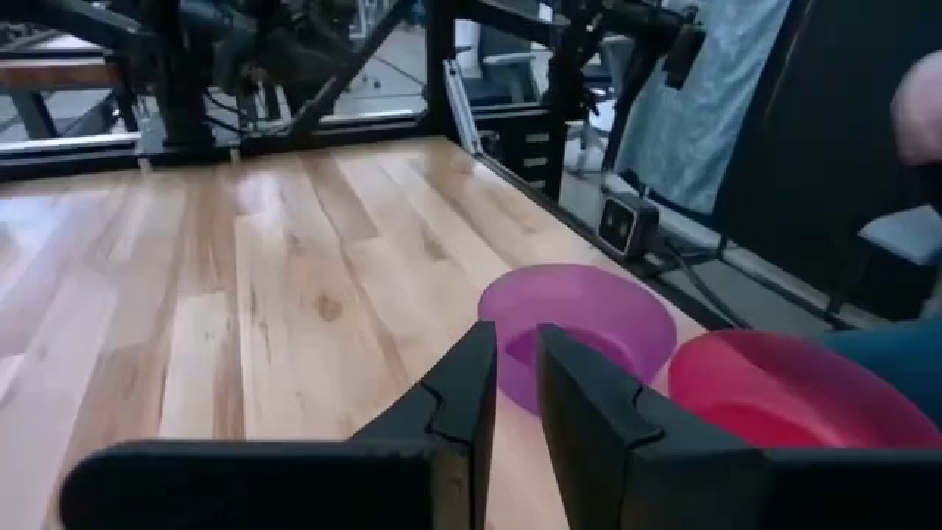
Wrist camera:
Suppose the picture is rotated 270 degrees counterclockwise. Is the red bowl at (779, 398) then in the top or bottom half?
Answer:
Bottom
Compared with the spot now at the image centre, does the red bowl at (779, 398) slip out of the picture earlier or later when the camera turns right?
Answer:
Later
